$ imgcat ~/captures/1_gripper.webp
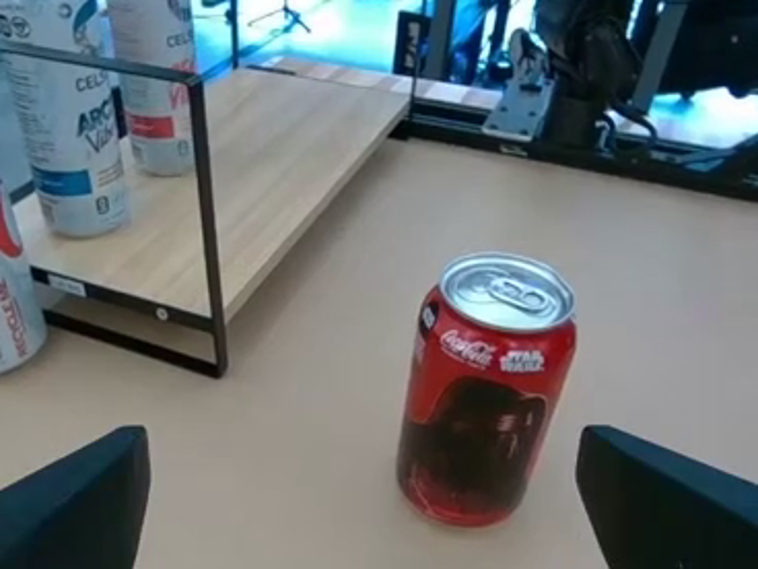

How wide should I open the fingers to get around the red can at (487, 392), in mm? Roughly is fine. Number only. 63
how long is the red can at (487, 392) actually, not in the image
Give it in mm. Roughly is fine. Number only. 133
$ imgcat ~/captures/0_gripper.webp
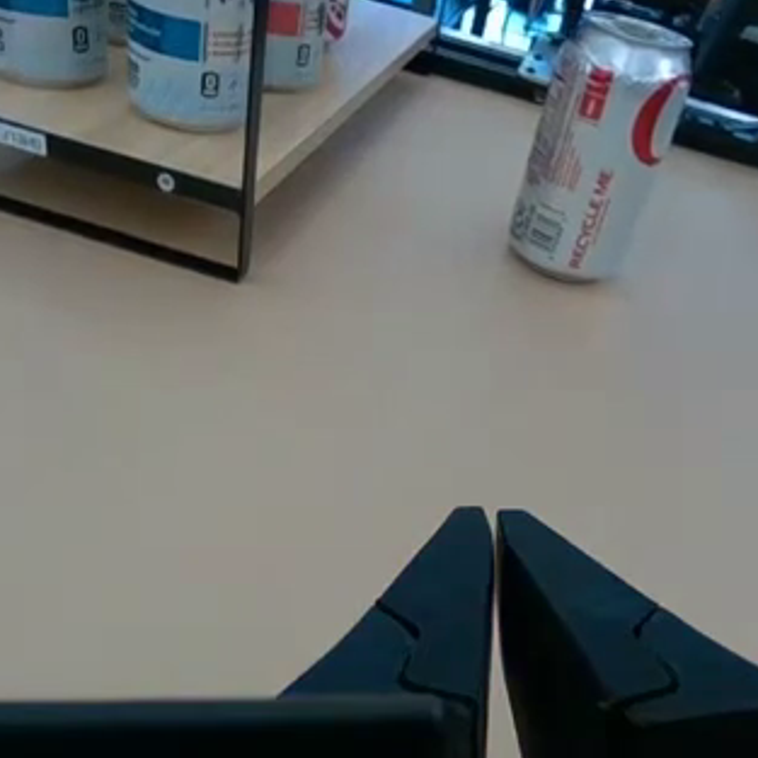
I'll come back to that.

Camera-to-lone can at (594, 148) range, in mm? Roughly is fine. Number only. 393
